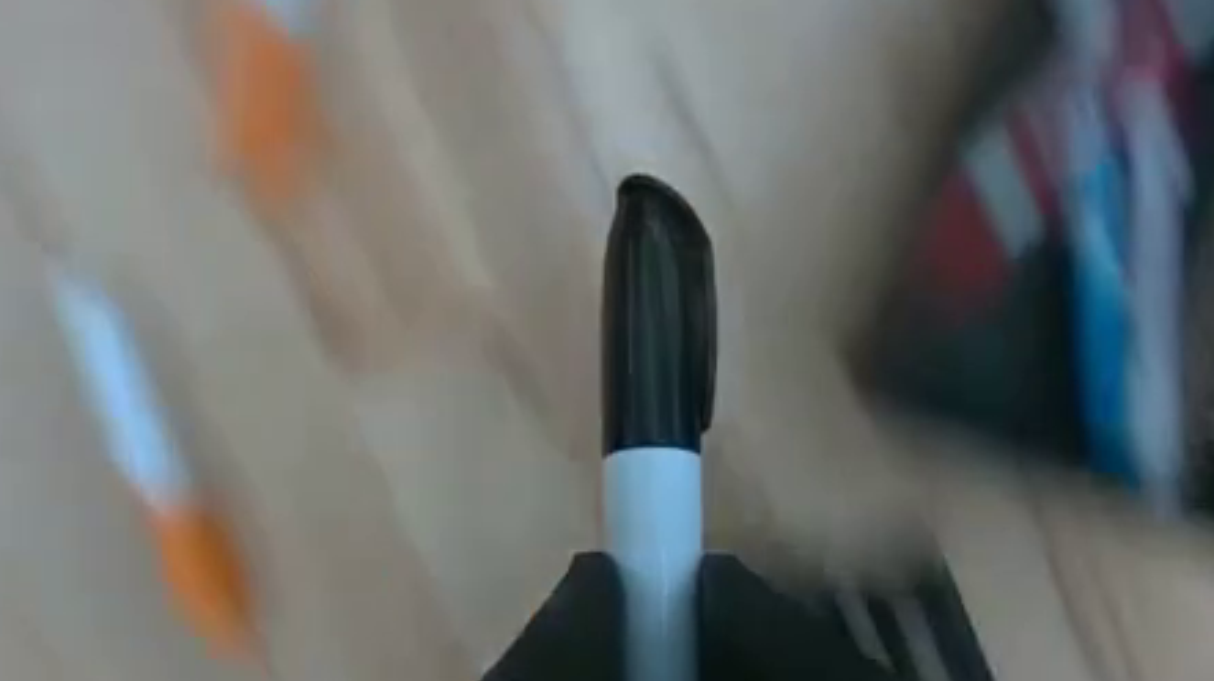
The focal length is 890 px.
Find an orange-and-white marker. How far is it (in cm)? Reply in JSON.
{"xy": [199, 561], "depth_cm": 21.4}
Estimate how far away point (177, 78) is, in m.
0.202
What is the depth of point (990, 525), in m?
0.240
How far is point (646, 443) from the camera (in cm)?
10.2
